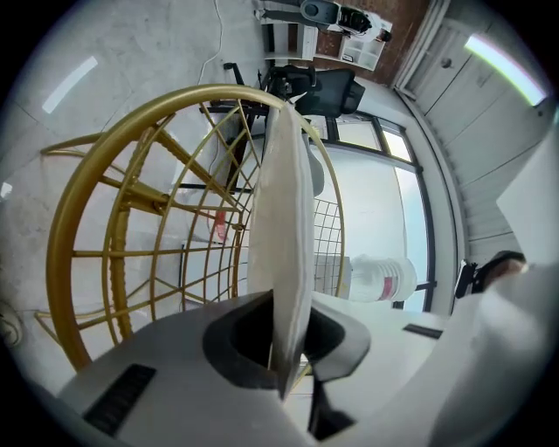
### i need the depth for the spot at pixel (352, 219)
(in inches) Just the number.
51.3

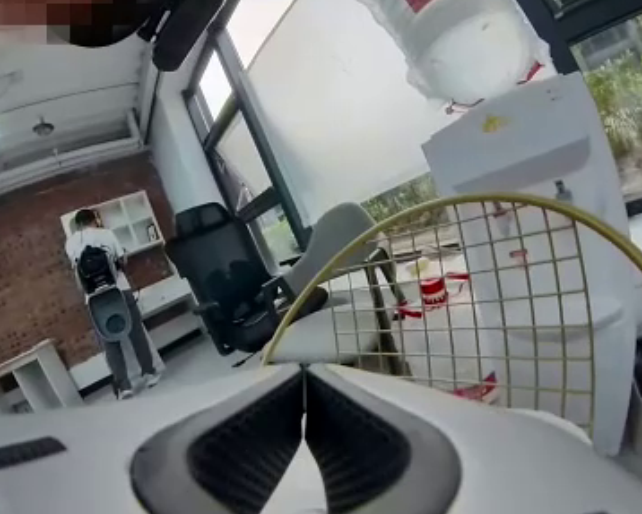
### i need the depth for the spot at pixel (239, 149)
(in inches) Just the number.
90.9

